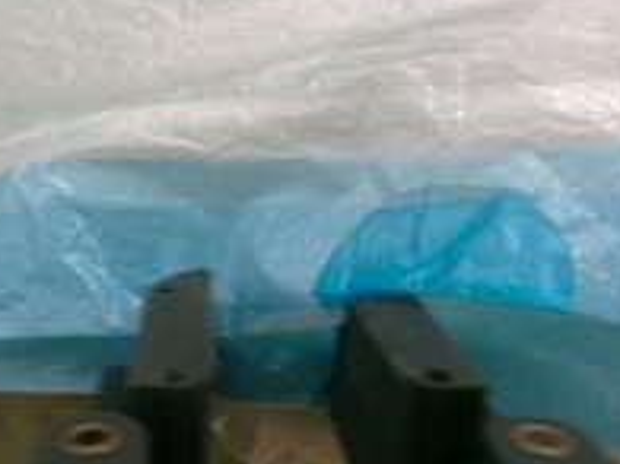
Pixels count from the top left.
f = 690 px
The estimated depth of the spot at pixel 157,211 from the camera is 98 mm.
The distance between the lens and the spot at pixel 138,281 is 96 mm.
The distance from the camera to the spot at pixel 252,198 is 101 mm.
